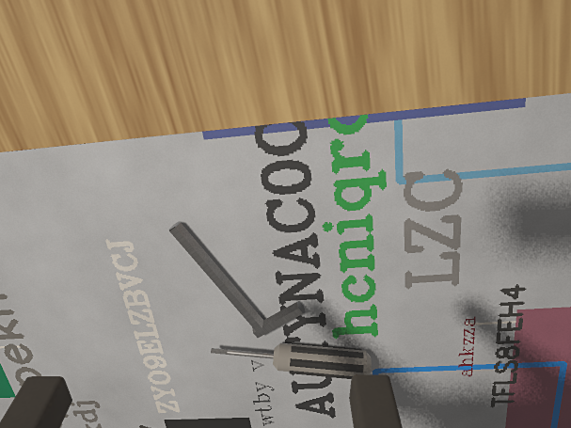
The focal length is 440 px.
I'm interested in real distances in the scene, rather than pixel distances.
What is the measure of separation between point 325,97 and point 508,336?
6.85 inches

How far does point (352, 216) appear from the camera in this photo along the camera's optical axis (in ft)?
0.76

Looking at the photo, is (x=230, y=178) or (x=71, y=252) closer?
(x=230, y=178)

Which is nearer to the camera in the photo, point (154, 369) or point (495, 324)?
point (495, 324)

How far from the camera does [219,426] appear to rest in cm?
30.2

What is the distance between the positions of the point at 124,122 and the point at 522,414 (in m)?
0.29

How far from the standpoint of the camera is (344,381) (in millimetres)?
278

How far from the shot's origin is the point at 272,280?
25.2cm

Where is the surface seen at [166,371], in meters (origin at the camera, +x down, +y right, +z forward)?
(0.102, -0.077, 0.285)

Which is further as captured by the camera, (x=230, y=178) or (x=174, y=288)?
(x=174, y=288)

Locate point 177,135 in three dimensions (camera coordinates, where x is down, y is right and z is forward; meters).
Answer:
(-0.040, -0.055, 0.222)

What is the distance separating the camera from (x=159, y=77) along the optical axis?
0.696 feet

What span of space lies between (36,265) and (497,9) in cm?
27.6

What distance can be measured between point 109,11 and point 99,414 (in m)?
0.26

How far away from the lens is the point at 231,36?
0.664 feet

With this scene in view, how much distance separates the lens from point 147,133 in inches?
8.80

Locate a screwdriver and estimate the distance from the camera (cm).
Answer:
(313, 359), 25.4 cm

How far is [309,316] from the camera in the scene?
260 millimetres

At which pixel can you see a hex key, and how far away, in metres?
[230,289], 0.249 metres
